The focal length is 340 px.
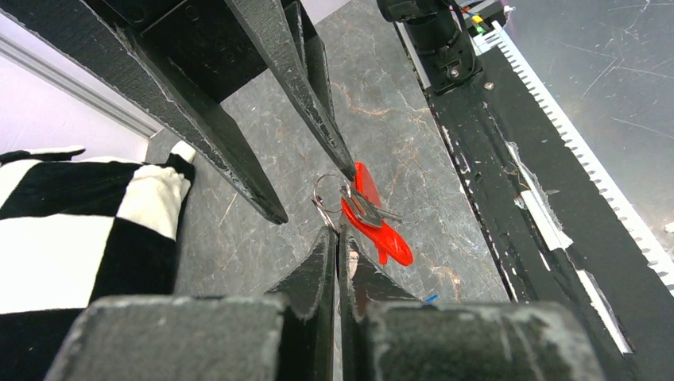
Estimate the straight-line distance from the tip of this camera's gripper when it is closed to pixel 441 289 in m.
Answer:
0.265

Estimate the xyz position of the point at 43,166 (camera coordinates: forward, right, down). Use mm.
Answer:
(580, -510, -43)

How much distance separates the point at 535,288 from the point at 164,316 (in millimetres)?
368

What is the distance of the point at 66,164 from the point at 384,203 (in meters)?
0.560

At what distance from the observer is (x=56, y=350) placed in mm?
417

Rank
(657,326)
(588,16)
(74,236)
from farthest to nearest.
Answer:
(74,236) → (588,16) → (657,326)

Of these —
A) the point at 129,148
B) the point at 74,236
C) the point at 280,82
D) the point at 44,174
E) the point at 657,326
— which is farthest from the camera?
the point at 129,148

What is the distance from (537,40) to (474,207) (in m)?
0.242

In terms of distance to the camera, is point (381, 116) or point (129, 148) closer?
point (381, 116)

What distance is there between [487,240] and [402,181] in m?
0.134

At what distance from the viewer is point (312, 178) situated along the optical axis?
1.794 feet

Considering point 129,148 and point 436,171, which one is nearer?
point 436,171

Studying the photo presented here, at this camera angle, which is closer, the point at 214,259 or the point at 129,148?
the point at 214,259

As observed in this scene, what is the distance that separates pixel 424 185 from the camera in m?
0.439

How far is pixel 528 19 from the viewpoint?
0.464m

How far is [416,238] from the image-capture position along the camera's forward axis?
0.414 m

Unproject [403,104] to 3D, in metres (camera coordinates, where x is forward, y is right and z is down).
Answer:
(0.515, 0.091, -0.131)

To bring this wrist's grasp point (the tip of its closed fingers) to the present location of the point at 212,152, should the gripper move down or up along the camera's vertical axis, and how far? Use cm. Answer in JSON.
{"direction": "up", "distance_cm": 3.3}

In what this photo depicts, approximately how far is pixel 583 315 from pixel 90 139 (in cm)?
98.8

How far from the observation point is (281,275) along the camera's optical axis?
19.49 inches

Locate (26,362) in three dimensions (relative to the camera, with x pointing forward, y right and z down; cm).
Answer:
(40.2, -37.2, 20.1)

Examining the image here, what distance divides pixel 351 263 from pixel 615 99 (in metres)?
0.406

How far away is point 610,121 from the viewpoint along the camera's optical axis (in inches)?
14.01

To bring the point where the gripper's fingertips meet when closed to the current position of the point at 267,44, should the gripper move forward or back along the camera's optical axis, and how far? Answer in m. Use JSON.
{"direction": "back", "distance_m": 0.034}

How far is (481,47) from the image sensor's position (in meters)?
0.486

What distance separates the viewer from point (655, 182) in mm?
314

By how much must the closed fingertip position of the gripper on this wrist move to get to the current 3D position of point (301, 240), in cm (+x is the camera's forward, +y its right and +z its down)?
(35.5, -5.8, 5.4)
